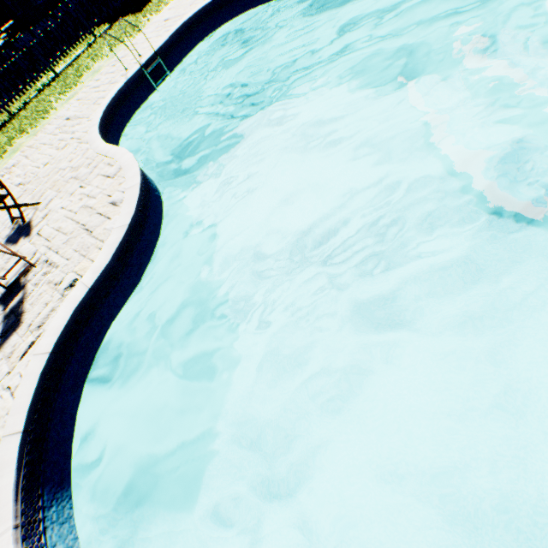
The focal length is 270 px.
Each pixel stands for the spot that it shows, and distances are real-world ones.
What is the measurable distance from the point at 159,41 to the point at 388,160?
322 inches

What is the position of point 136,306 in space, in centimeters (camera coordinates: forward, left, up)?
(478, 240, -56)

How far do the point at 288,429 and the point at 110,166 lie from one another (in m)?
6.17

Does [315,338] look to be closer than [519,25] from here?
Yes

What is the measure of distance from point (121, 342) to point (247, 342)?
226 cm

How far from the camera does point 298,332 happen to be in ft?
17.2

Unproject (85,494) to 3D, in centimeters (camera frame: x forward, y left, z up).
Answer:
(347, 239, -280)

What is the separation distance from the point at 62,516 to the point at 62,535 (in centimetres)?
19

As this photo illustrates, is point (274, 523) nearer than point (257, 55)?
Yes

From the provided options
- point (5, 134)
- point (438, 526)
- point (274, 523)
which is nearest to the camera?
point (438, 526)

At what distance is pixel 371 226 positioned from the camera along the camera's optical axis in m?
5.77

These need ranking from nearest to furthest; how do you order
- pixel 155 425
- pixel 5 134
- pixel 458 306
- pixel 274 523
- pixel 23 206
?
pixel 274 523 < pixel 458 306 < pixel 155 425 < pixel 23 206 < pixel 5 134

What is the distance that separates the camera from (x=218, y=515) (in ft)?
14.1

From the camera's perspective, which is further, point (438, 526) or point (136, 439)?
point (136, 439)

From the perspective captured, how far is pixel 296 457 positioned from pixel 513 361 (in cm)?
350

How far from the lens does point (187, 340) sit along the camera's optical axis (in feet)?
19.9

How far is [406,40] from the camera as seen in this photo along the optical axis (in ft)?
25.8

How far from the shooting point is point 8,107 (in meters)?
11.2

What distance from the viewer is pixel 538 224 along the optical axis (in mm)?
4648

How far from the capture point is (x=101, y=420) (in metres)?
4.18

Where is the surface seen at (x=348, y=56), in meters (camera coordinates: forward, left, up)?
(9.00, -2.43, 7.13)

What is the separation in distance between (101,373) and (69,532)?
1.89 meters

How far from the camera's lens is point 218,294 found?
6.36m
